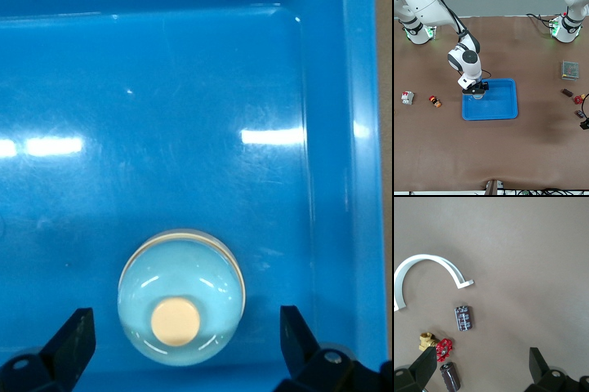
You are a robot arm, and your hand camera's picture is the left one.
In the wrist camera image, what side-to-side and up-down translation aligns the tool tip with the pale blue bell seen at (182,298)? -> left by 0.0 centimeters and up by 2.2 centimeters
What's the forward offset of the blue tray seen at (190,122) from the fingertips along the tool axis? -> 1.3 centimeters
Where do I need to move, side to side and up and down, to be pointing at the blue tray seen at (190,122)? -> right by 0.2 centimeters and up by 9.8 centimeters
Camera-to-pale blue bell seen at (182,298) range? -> 13.0 centimeters
